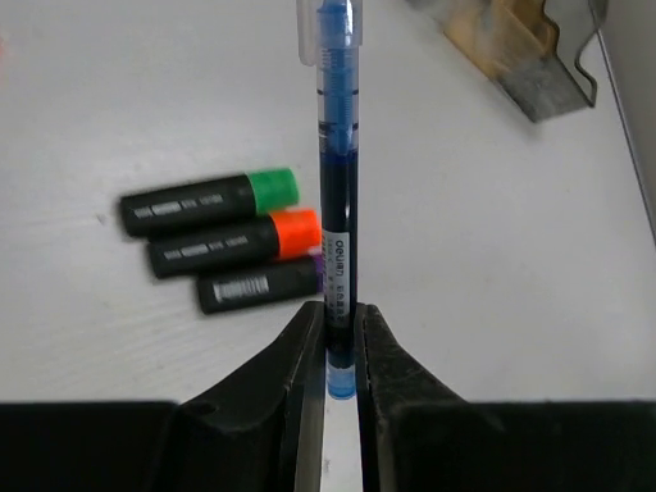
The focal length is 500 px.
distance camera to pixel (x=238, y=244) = 29.6 centimetres
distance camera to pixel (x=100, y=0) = 29.2 centimetres
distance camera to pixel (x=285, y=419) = 6.6 centimetres
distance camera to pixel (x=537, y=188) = 50.1 centimetres
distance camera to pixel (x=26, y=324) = 24.5 centimetres
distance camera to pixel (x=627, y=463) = 3.0 centimetres
